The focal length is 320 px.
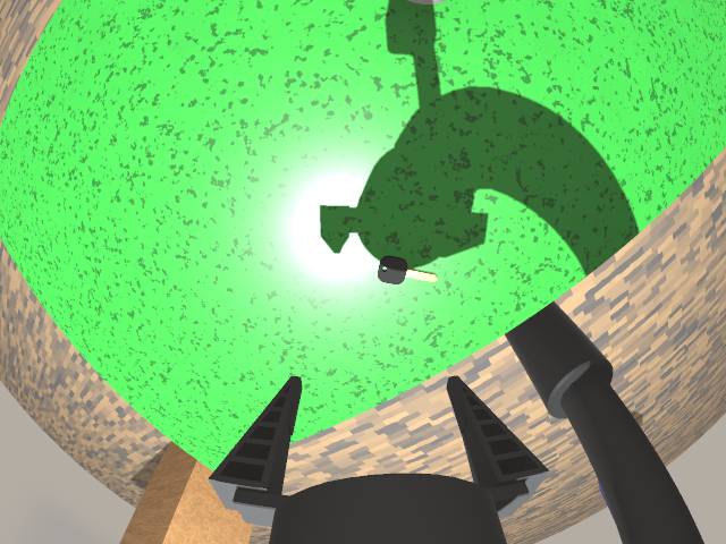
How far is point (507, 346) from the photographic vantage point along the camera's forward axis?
124.4cm

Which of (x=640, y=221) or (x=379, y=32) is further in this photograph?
(x=640, y=221)

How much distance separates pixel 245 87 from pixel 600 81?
0.280m

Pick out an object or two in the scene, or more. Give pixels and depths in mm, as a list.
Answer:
- key (399, 271): 245 mm

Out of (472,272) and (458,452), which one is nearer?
(472,272)

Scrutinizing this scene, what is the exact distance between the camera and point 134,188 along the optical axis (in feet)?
0.732

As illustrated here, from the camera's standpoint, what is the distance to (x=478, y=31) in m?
0.173

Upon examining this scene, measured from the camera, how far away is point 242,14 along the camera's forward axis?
170mm

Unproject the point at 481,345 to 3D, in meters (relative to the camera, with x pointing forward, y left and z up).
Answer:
(0.275, -0.109, -0.067)

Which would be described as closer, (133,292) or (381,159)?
(381,159)

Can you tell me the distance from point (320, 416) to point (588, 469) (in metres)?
2.725

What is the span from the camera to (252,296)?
0.260 metres

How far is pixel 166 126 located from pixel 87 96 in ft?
0.360

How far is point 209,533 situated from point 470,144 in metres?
1.645

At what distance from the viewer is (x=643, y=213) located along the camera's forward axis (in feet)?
0.717

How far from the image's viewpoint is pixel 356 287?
0.254 meters

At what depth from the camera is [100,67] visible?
0.578ft

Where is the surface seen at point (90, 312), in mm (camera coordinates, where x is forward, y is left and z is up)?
(277, 320, -47)
